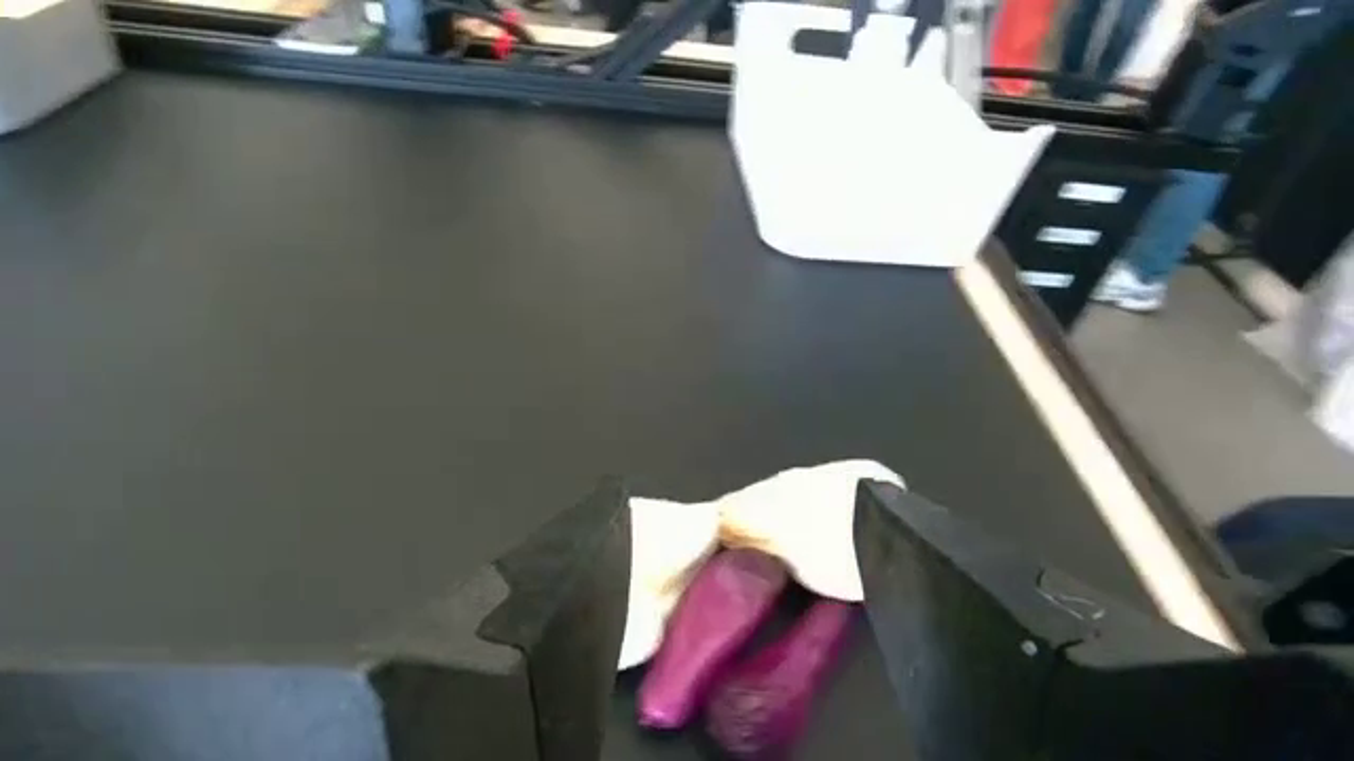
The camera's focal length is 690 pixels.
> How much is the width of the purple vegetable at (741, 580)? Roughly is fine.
2 centimetres
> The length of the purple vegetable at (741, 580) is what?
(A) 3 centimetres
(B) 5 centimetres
B
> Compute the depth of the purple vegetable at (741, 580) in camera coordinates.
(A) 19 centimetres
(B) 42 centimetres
A
